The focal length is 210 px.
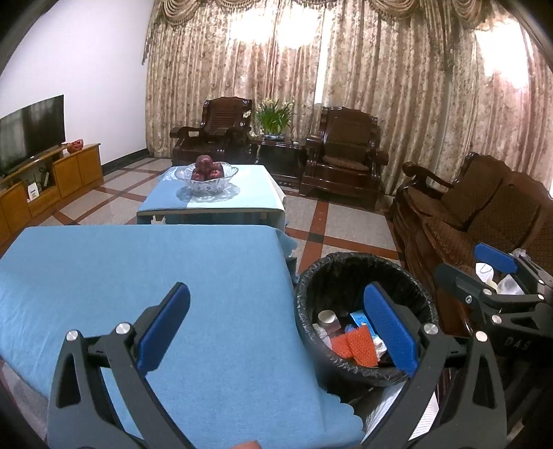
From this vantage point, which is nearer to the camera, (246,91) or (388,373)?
(388,373)

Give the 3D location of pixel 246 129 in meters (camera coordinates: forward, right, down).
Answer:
(2.601, -0.413, -1.295)

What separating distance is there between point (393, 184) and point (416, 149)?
602 mm

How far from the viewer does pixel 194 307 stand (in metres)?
0.39

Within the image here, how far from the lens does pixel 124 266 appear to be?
0.44 meters

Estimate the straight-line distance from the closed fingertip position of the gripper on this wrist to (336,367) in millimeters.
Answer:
260

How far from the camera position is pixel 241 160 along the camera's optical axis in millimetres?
2450

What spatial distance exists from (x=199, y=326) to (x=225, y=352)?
2.89 inches

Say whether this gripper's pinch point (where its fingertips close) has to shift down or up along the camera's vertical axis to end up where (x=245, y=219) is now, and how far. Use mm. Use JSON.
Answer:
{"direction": "up", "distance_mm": 59}

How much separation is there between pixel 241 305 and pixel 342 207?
1822 mm

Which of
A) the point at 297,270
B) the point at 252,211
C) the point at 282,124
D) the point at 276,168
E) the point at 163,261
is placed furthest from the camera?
the point at 276,168

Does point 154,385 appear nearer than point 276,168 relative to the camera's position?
Yes

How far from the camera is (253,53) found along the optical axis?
217.9cm

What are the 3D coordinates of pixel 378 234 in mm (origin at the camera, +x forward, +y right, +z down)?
(1679, 862, 71)

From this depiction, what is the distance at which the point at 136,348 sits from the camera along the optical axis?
0.187 ft

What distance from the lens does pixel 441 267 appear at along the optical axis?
115 mm

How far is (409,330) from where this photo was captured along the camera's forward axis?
68 mm

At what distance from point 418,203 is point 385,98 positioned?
5.419 feet

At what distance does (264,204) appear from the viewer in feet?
2.64

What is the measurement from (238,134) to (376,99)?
1.82 metres

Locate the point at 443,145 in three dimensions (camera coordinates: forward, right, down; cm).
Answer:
(203.7, 220.8, -107.8)

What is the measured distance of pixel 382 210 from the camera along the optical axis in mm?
2100

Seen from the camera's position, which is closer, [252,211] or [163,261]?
[163,261]

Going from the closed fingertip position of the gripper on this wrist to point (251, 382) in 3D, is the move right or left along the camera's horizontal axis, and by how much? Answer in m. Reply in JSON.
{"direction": "left", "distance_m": 0.041}

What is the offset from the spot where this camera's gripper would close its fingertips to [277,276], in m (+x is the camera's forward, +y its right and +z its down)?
(0.362, -0.001, 0.082)

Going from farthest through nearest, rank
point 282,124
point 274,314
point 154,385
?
point 282,124
point 274,314
point 154,385

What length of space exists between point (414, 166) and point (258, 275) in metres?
1.78
